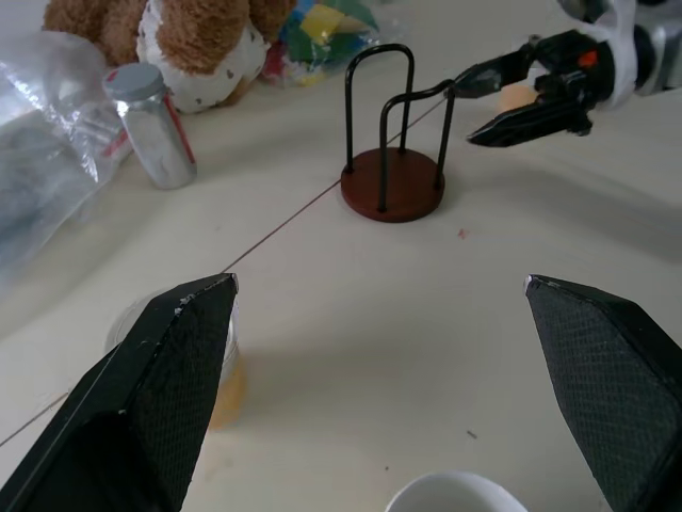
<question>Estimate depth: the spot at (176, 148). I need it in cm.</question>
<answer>The depth is 39.0 centimetres.</answer>
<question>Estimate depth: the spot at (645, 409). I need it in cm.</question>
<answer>The depth is 6.3 centimetres.</answer>
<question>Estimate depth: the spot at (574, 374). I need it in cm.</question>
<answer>The depth is 8.2 centimetres.</answer>
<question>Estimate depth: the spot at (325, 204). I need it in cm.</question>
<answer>The depth is 40.8 centimetres.</answer>
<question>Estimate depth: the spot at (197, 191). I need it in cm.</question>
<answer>The depth is 42.4 centimetres.</answer>
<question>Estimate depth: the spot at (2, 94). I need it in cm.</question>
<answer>The depth is 38.0 centimetres.</answer>
